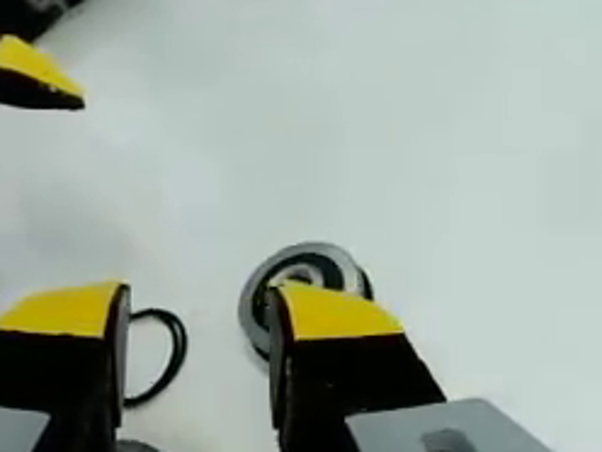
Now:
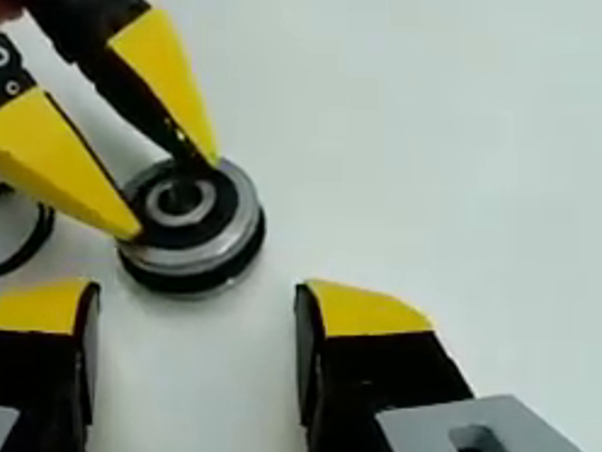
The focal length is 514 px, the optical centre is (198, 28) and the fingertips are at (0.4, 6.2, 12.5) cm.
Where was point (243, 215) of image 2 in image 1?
[351, 283]
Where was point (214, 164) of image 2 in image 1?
[312, 250]
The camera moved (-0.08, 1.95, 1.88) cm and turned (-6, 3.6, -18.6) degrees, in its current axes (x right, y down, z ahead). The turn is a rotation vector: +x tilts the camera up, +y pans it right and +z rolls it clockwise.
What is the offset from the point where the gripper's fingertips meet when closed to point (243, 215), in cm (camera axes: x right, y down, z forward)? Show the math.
In image 1: (351, 283)
Lens distortion: too large to triangulate
Depth by eye ≈ 13.1 cm
Right of the camera ≈ 1.2 cm
Down from the camera ≈ 5.0 cm
Offset = (right, down, depth) - fingertips = (1.2, 5.0, 13.1) - (0.4, 6.2, 12.5) = (0.8, -1.2, 0.6) cm
If I closed now, would that point be between the fingertips? maybe
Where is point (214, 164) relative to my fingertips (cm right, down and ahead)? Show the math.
In image 1: (312, 250)
Lens distortion: too large to triangulate
Depth by eye ≈ 14.3 cm
Right of the camera = (x - centre x) · depth / focal length = (214 - 198) · 14.3 / 514 = 0.4 cm
Down from the camera = (y - centre y) · depth / focal length = (164 - 28) · 14.3 / 514 = 3.8 cm
Offset = (right, down, depth) - fingertips = (0.4, 3.8, 14.3) - (0.4, 6.2, 12.5) = (0.0, -2.4, 1.8) cm
If I closed now, would that point be between the fingertips? no
